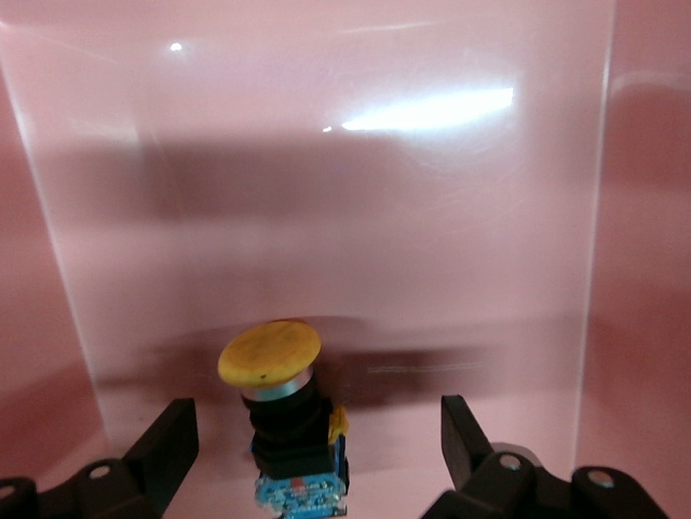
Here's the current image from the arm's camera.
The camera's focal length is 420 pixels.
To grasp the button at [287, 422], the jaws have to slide left.
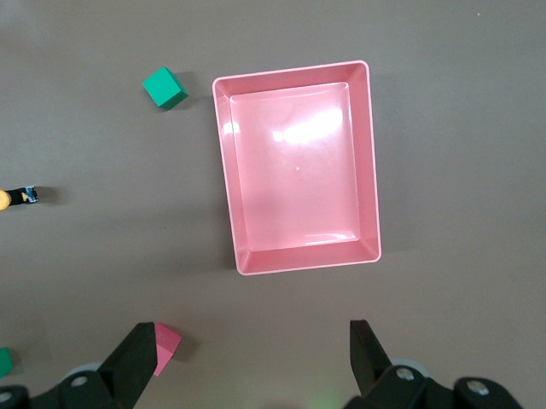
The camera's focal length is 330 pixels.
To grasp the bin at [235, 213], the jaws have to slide left.
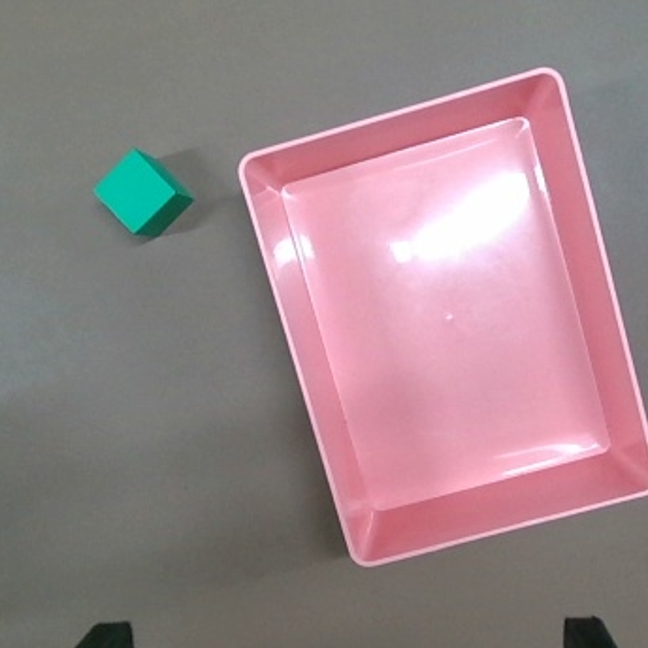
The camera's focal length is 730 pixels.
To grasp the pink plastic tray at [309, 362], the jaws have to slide left.
